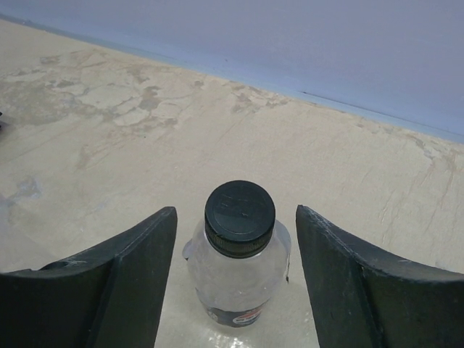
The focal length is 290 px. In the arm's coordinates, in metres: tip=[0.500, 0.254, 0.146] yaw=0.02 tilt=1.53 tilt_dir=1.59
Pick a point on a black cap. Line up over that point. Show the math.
Black cap: pixel (239, 209)
Spot straight below the gripper: (235, 212)
Error right in the picture: about 0.003 m
Error up in the picture: about -0.015 m
Picture right, in the arm's axes = (cos(yaw), sin(yaw)) = (cos(0.02), sin(0.02)) = (1.000, 0.020)
Picture up, in the arm's axes = (-sin(yaw), cos(yaw)) = (-0.020, 1.000)
Move = error right * picture right + error up * picture up = 0.003 * (1.000, 0.020) + (-0.015) * (-0.020, 1.000) = (0.003, -0.015) m
Goal = tip + move = (0.500, 0.254) + (0.003, -0.015) = (0.503, 0.239) m
Distance to move = sqrt(0.003^2 + (-0.015)^2) = 0.015 m
Lined up before the move (within 0.02 m)? 0.015 < 0.02, so yes
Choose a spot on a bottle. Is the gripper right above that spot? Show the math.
Bottle: pixel (235, 254)
Spot straight below the gripper: (235, 212)
Error right in the picture: about 0.001 m
Error up in the picture: about -0.028 m
Picture right, in the arm's axes = (cos(yaw), sin(yaw)) = (cos(0.02), sin(0.02)) = (1.000, 0.020)
Picture up, in the arm's axes = (-sin(yaw), cos(yaw)) = (-0.020, 1.000)
Move = error right * picture right + error up * picture up = 0.001 * (1.000, 0.020) + (-0.028) * (-0.020, 1.000) = (0.002, -0.028) m
Goal = tip + move = (0.500, 0.254) + (0.002, -0.028) = (0.502, 0.226) m
Distance to move = sqrt(0.002^2 + (-0.028)^2) = 0.028 m
Lined up (within 0.02 m)? 0.028 >= 0.02, so no
